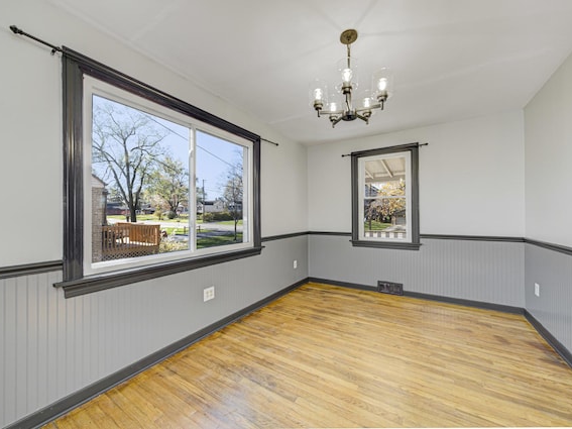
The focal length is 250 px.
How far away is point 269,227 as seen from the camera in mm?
3682

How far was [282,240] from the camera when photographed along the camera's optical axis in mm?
3954

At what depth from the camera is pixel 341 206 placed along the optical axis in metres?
4.38

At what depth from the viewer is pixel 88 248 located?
181 cm

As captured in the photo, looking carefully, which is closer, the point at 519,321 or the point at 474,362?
the point at 474,362

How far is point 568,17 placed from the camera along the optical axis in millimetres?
1618

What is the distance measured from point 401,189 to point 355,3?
9.43ft

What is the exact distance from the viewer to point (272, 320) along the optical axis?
3.01 m

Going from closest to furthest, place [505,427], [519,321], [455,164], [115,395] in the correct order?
[505,427]
[115,395]
[519,321]
[455,164]

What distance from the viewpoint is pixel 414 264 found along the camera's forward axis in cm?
369

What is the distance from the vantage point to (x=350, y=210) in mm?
4282

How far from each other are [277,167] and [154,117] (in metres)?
1.93

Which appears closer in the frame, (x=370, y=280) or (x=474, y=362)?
(x=474, y=362)

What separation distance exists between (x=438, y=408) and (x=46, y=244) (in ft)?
8.87

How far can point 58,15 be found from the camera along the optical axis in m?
1.64

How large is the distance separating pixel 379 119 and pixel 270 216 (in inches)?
80.0

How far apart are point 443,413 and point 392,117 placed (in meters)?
3.13

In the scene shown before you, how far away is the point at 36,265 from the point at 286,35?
87.9 inches

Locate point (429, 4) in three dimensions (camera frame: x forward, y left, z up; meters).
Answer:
(1.55, -0.91, 1.33)

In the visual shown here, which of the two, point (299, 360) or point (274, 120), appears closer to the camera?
point (299, 360)

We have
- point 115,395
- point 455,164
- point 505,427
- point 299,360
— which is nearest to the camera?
point 505,427

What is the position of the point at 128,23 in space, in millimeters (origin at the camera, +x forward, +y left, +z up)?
(1775, 1094, 1332)

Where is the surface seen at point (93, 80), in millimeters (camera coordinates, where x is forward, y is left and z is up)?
(1832, 1378, 964)
